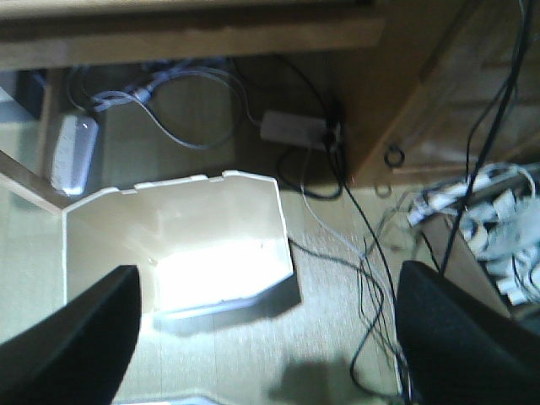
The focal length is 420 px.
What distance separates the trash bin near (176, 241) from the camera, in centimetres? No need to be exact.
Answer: Estimated at 90 cm.
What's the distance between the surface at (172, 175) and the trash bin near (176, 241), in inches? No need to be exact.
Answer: About 12 in apart.
